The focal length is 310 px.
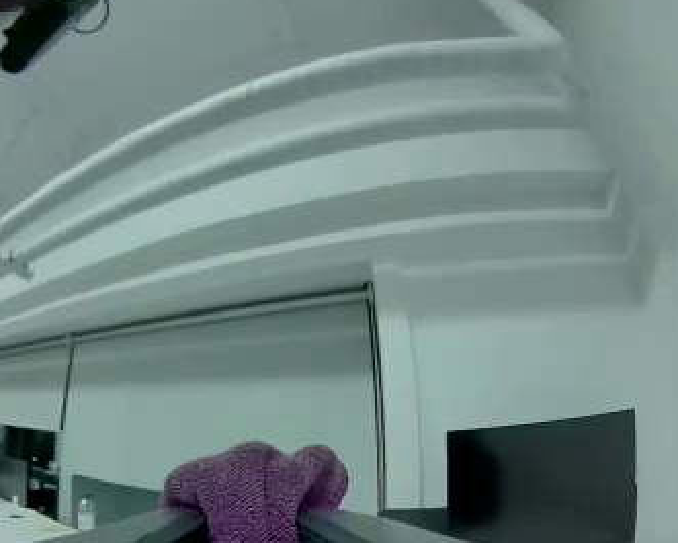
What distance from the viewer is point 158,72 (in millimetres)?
1677

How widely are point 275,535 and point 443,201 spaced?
1.262 metres

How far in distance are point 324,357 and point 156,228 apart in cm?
92.6

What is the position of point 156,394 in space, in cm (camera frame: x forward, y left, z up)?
(118.4, 83.6, -55.3)

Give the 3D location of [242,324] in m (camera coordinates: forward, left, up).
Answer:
(1.301, 0.417, -0.227)

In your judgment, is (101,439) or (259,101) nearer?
(259,101)

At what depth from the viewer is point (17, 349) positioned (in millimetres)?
1419

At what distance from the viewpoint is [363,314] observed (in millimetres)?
1263

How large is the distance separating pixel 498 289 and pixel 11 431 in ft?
9.434

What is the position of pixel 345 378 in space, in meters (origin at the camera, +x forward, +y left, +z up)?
(1.150, -0.035, -0.401)

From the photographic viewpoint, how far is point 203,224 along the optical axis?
1.190 metres

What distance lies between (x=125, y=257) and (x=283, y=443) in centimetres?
109.5

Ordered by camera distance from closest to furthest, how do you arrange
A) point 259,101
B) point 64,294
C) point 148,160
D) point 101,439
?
point 259,101 → point 101,439 → point 64,294 → point 148,160

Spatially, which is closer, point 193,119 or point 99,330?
point 193,119

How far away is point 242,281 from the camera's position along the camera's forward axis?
1.177 metres

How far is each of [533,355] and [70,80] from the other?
2.826m

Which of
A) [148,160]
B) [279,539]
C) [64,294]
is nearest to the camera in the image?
[279,539]

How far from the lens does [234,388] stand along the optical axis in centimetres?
116.7

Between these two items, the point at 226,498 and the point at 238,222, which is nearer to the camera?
the point at 226,498

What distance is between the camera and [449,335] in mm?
1004

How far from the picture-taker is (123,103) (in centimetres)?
174.4

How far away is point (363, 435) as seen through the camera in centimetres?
104.1

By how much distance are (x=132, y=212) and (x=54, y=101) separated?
1598mm
